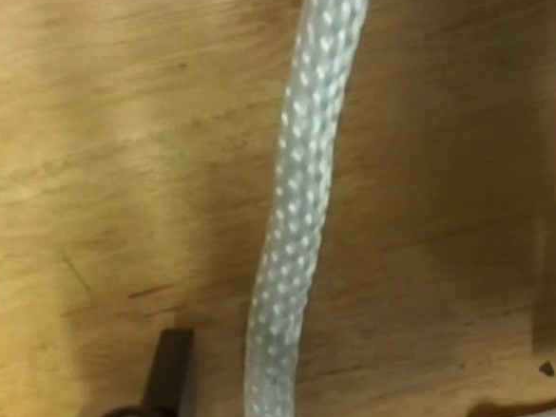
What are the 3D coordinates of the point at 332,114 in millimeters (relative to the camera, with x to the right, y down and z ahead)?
(12, -21, 163)

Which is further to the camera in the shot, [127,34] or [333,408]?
[333,408]

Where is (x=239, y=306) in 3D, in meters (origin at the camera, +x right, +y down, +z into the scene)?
(-0.010, 0.025, 0.176)

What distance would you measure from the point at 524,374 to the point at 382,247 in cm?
5.2

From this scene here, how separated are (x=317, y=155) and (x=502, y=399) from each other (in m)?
0.08

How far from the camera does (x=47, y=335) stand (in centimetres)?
17.7

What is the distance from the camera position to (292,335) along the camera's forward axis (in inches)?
6.88

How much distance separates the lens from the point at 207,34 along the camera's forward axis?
6.27 inches

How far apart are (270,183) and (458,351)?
0.07m

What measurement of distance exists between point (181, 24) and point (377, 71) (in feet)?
0.15

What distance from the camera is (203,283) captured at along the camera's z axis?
174mm

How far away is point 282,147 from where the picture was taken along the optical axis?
0.542 feet

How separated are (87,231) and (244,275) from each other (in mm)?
40

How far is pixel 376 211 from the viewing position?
0.17 meters

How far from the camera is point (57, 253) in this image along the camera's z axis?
17.1 cm

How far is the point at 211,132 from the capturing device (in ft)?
0.54

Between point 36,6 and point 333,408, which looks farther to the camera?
point 333,408

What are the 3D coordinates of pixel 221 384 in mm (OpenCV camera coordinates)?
(-15, 47, 181)

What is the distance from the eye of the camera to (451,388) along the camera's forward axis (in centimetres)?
18.3

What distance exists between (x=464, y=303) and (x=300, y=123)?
0.06 m

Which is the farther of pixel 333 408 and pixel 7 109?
pixel 333 408
